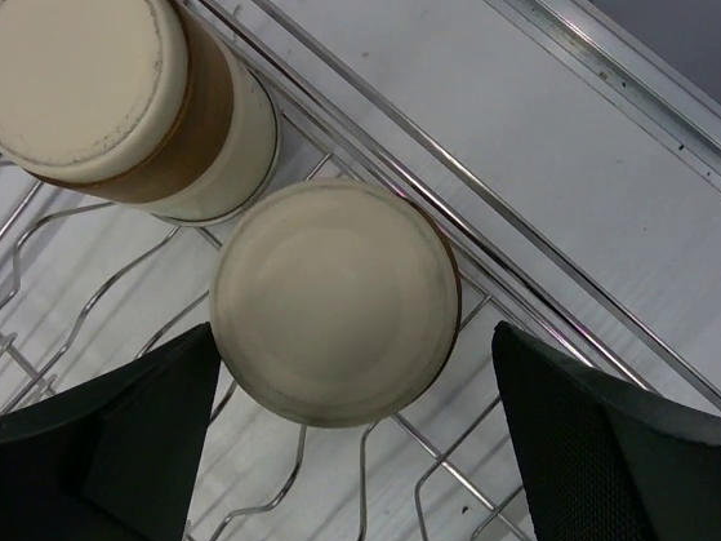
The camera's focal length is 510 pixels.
Operator: How much is the distance from the spot at pixel (159, 103) to the spot at pixel (355, 233)? Report lengths in centimetres. Reply in plain English.
Robot: It's about 6.5 centimetres.
Operator: Kindly provide the distance between the spot at pixel (386, 234) and the spot at pixel (214, 471). Report lengths in centimetres. Reply in plain English.
Robot: They're about 18.4 centimetres apart.
Operator: Which has the lower depth value, the spot at pixel (159, 103) or the spot at pixel (395, 78)? Reply in plain English.
Robot: The spot at pixel (159, 103) is closer.
Operator: If you stretched a string from the spot at pixel (357, 80) straight to the spot at pixel (314, 351), how long would it be? Report lengths in centimetres. Reply in plain English.
Robot: Looks like 15.2 centimetres.
Operator: How far does the spot at pixel (314, 351) lie from the point of view of this shot? Report lengths in centimetres. Reply in plain English.
Robot: That's 13.1 centimetres.
Operator: Quick one: the spot at pixel (214, 471) or the spot at pixel (355, 233), which is farther out from the camera? Reply in plain English.
Robot: It's the spot at pixel (214, 471).
Operator: what depth is the spot at pixel (386, 234) at
Report lengths in centimetres. Reply in plain English.
Robot: Close to 12.7 centimetres.
Operator: What is the distance between the camera and the spot at pixel (357, 80)? Report lengths in centimetres. Reply in plain English.
Robot: That's 23.6 centimetres.
